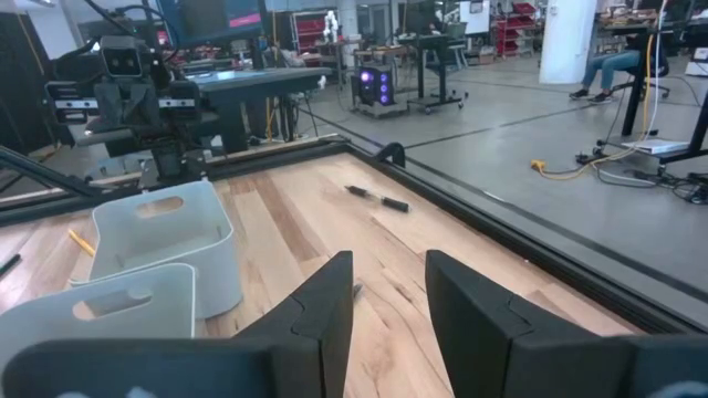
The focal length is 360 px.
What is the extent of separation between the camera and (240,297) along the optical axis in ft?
1.232

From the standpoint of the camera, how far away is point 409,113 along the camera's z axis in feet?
15.908

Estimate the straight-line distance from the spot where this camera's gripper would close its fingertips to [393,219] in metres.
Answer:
0.407

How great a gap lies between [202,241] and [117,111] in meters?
0.211

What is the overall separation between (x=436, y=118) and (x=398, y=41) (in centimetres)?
116.5

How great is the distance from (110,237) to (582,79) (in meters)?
6.064

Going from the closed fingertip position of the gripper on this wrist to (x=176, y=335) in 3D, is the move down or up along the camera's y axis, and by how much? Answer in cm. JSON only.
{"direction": "down", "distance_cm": 10.2}

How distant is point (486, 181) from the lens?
273.4cm

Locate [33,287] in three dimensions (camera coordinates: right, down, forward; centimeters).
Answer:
(-39.1, 10.5, 43.1)

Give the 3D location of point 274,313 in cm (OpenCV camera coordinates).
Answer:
(-1.5, 2.1, 6.8)

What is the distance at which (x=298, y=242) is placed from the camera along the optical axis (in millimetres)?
476

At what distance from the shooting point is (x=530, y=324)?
0.062 meters

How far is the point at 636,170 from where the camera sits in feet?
8.709

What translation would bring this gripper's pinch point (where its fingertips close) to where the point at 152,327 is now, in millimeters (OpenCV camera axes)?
(-188, 92, 201)

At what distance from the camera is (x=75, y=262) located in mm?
476

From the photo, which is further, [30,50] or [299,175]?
[30,50]

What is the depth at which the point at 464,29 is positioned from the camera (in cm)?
486.4

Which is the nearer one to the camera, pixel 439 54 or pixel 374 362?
pixel 374 362

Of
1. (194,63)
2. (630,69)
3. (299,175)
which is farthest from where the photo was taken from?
(630,69)

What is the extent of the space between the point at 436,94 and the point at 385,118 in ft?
3.286

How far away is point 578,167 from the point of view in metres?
2.828

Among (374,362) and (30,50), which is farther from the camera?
(30,50)

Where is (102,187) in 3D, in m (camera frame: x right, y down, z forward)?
(-0.477, -0.027, 0.669)

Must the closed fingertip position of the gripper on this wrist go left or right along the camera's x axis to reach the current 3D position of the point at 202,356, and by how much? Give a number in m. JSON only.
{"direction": "left", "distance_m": 0.026}

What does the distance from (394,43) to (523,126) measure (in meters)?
2.172

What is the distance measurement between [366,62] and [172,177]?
4.548m

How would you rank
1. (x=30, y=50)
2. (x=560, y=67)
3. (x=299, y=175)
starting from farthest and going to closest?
1. (x=560, y=67)
2. (x=30, y=50)
3. (x=299, y=175)
